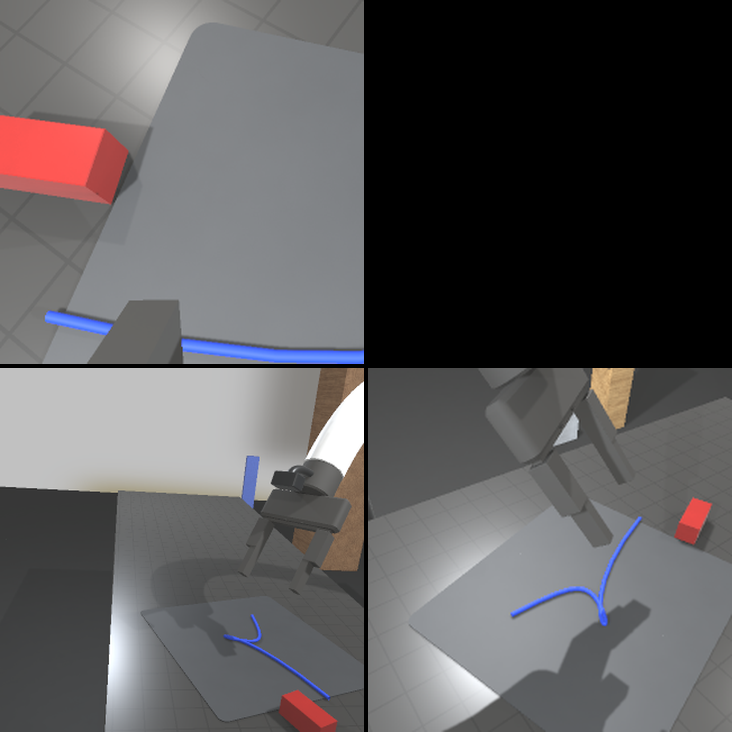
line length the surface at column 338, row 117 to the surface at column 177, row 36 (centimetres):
10.9
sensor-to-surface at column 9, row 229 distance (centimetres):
33.7
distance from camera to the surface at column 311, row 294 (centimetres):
27.4
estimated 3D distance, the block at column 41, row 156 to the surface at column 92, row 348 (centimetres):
9.4
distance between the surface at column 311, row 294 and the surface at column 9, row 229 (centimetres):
16.1
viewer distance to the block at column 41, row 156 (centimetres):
31.0
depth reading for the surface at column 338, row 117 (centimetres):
29.9
